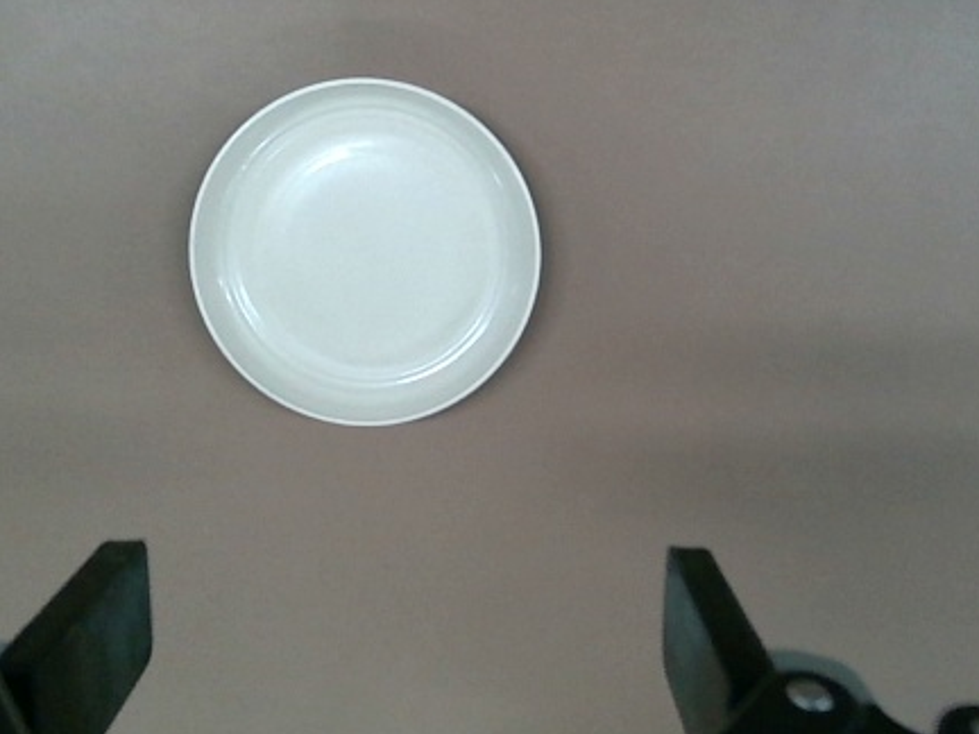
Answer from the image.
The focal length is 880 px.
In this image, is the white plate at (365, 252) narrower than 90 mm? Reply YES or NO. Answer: NO
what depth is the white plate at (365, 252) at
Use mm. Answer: ~516 mm
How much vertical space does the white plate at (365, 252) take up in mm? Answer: ~20 mm
